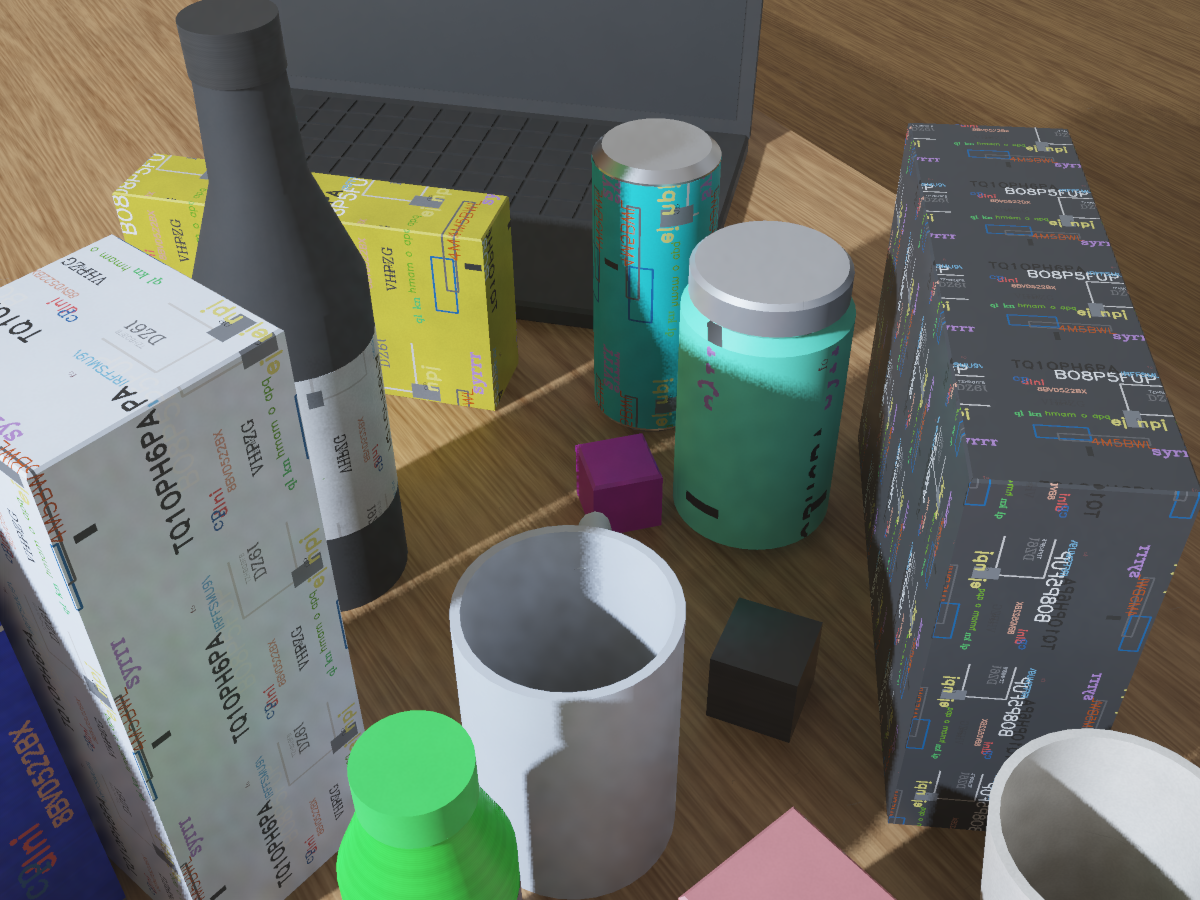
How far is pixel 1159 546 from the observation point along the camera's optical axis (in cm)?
34.7

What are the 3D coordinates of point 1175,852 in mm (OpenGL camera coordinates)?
(164, -115, -371)

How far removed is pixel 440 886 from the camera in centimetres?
31.0

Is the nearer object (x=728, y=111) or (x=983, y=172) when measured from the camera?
(x=983, y=172)

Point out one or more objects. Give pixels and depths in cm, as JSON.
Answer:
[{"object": "can", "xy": [646, 260], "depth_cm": 53.5}, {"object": "mug", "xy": [581, 746], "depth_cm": 36.8}]

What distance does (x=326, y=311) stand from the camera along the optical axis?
43.1 centimetres

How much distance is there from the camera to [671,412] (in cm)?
58.9

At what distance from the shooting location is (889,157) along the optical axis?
2.12 m

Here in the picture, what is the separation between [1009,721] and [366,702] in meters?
0.23

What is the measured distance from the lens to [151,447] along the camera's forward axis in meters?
0.30

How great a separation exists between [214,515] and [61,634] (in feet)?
0.16

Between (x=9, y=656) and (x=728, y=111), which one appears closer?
(x=9, y=656)

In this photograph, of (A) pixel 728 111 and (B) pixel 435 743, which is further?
(A) pixel 728 111

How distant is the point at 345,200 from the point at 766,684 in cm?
28.6

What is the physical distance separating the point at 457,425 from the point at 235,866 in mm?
256

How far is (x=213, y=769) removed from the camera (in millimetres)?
364

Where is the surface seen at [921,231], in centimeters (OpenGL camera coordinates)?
(11.0, 7.5, -44.5)

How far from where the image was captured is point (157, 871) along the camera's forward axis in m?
0.39
